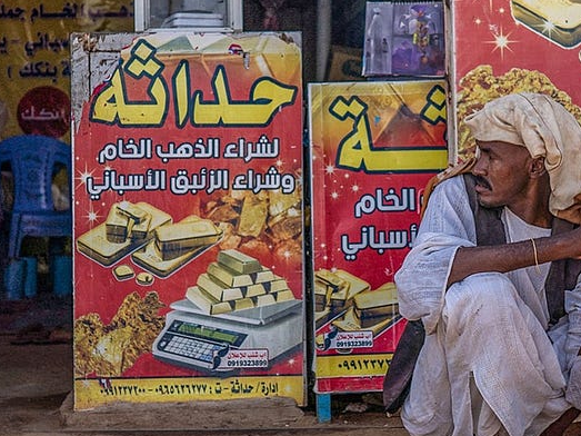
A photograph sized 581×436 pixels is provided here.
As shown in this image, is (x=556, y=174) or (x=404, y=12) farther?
(x=404, y=12)

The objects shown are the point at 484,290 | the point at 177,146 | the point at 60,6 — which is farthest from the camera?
the point at 60,6

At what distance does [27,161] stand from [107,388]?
14.6 ft

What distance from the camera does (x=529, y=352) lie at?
3401 millimetres

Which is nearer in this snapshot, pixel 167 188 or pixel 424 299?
pixel 424 299

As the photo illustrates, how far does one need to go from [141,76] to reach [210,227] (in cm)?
64

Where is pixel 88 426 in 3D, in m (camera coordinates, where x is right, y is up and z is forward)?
(-0.76, -0.78, 4.47)

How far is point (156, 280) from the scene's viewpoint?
452 cm

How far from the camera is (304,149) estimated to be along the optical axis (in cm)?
479

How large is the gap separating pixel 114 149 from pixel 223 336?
2.73 ft

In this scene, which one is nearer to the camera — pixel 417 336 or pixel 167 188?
pixel 417 336

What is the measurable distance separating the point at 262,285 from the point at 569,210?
1.40 meters

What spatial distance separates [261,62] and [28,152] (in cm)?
452

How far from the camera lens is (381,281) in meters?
4.67

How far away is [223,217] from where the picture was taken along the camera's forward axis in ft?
14.9

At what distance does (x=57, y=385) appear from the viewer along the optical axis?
18.2ft

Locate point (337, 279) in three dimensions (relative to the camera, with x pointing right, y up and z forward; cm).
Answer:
(18, -24, 465)

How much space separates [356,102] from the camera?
4.62 meters

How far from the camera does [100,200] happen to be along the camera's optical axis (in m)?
4.51

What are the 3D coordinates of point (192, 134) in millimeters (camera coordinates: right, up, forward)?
(-380, 326, 4523)

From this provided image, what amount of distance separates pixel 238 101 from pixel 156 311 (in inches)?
34.2

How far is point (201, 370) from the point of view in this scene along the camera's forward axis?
456cm

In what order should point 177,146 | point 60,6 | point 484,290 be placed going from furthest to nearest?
point 60,6 → point 177,146 → point 484,290
